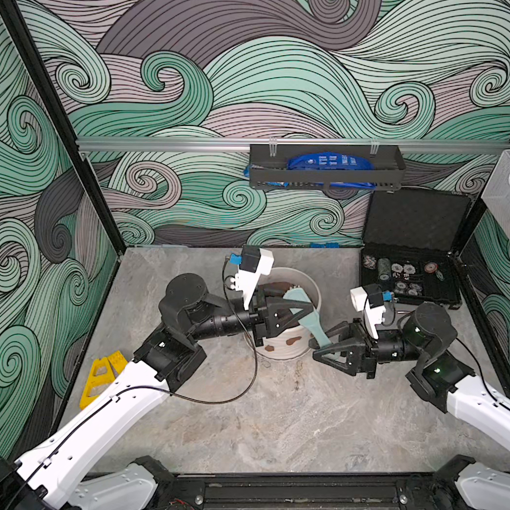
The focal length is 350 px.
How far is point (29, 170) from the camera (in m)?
0.815
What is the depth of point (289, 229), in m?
1.219
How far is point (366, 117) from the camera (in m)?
0.930
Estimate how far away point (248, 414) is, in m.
0.868
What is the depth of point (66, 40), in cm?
79.1
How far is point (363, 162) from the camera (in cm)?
95.9
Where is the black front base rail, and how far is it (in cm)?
(191, 490), 76.0 cm
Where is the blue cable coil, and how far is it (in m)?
(317, 160), 0.943 m
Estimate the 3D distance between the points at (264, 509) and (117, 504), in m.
0.317
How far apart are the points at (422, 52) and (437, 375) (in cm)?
72.8
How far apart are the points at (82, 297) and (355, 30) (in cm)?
99.3
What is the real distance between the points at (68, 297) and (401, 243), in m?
1.013
